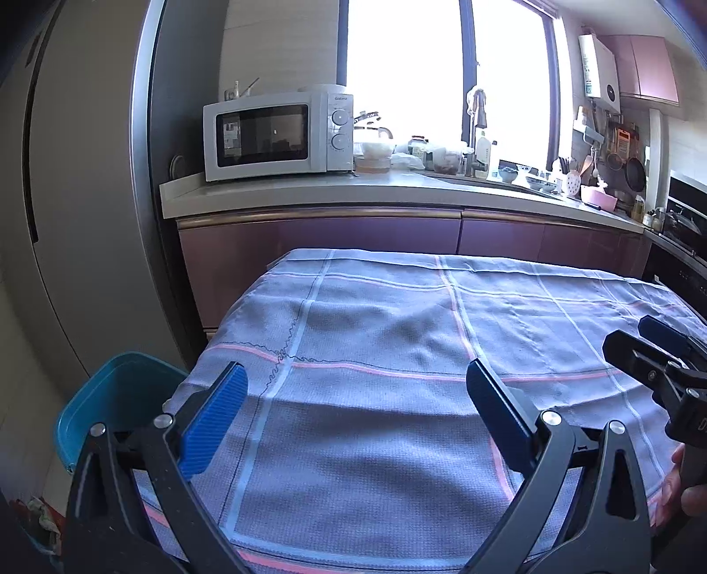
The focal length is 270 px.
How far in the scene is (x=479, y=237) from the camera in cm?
68.4

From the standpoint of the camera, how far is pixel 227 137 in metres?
0.64

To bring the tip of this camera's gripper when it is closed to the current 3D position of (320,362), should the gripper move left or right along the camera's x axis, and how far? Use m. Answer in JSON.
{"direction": "left", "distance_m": 0.029}

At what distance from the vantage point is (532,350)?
230 mm

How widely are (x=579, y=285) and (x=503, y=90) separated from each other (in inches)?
55.84

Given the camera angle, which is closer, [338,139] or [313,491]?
[313,491]

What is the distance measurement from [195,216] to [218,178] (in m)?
0.21

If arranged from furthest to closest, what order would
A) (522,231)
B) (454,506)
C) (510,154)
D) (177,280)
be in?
1. (510,154)
2. (522,231)
3. (177,280)
4. (454,506)

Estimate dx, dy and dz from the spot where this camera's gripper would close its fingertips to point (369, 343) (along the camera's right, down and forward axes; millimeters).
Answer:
(12, 17, 110)

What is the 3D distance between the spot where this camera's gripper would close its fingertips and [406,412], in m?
0.08

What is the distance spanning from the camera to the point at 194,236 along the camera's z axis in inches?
22.14

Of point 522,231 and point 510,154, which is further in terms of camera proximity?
point 510,154

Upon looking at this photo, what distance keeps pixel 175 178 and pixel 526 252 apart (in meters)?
1.04

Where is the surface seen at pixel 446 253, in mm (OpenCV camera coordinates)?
(239, -84, 692)

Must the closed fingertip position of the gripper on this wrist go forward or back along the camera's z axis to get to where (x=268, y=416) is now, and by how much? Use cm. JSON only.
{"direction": "forward", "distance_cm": 3.3}

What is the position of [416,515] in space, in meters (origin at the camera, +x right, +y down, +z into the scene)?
(0.034, 0.129, 0.108)

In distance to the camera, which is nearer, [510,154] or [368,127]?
[368,127]

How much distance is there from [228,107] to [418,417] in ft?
2.76

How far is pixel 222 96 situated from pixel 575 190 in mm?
1912

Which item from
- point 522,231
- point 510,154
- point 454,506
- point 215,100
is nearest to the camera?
point 454,506

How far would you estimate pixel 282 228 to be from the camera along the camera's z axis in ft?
1.94

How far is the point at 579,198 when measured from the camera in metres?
1.14

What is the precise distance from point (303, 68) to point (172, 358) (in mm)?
1157

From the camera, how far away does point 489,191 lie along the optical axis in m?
0.68

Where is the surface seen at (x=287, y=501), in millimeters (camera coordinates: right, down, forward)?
(-39, 122, 114)

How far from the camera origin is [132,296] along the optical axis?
501mm

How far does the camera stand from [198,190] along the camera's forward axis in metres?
0.63
